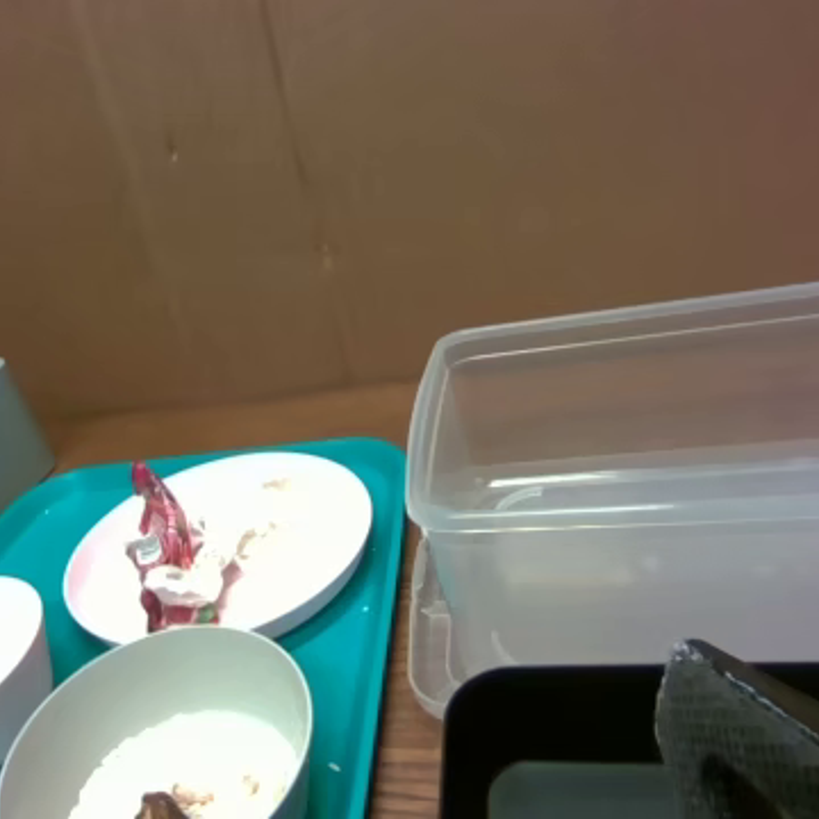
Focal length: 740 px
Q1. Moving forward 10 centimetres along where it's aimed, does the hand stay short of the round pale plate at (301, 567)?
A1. Yes.

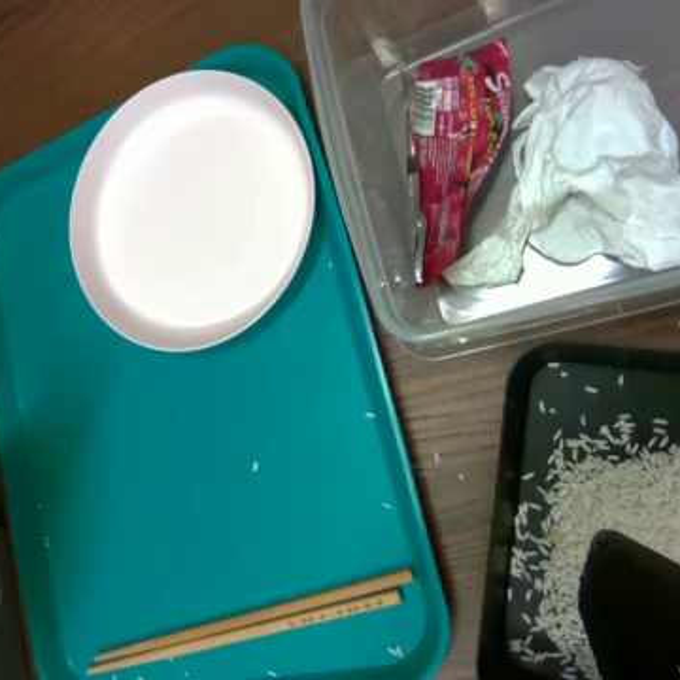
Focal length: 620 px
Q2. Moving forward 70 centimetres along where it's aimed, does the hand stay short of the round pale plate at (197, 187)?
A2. No.

